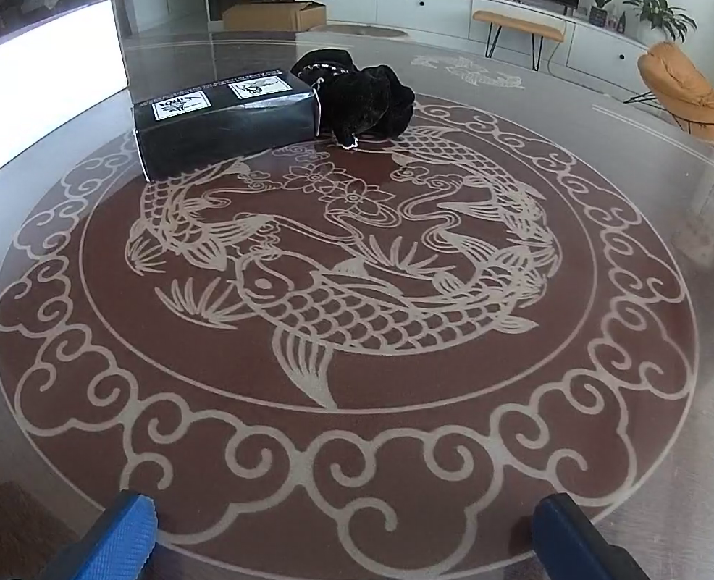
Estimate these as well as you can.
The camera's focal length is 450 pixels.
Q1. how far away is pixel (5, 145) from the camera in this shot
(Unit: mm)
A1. 279 millimetres

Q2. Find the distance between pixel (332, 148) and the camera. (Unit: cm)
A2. 25.3 centimetres

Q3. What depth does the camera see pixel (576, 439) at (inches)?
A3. 4.9 inches

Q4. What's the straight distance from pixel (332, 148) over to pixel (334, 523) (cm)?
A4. 20.6 centimetres

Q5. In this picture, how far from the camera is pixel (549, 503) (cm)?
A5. 9.6 centimetres

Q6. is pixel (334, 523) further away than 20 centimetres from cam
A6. no

